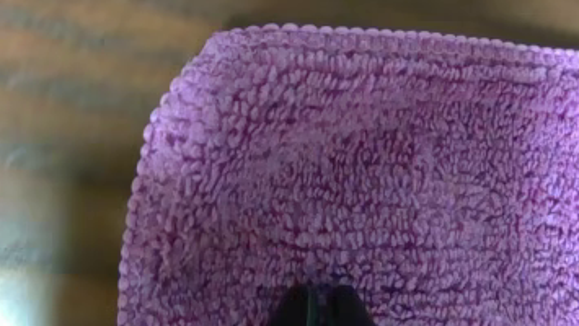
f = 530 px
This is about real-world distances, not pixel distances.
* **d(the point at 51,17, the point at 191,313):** 5.7 centimetres
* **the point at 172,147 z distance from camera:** 9.3 centimetres
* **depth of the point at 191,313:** 9.6 centimetres
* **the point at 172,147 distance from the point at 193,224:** 1.4 centimetres
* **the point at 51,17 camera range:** 9.1 centimetres
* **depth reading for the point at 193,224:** 9.5 centimetres
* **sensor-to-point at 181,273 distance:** 9.5 centimetres
